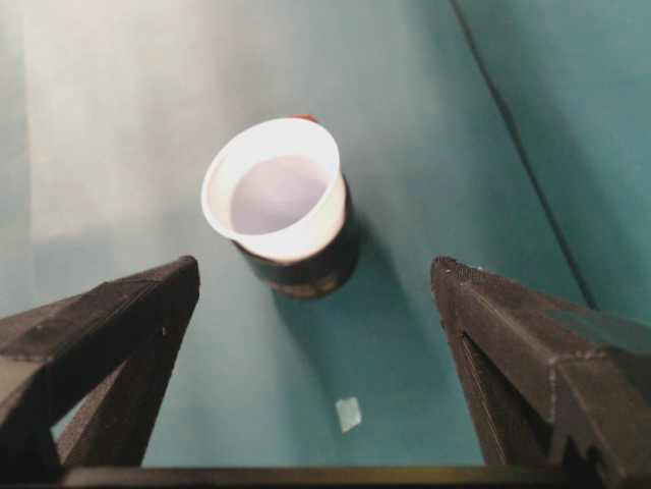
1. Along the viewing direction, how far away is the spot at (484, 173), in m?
0.422
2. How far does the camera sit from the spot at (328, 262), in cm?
36.8
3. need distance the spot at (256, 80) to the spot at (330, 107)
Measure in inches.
2.6
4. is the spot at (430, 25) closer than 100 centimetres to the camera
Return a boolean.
True
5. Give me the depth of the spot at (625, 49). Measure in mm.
448
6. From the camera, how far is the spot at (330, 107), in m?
0.463
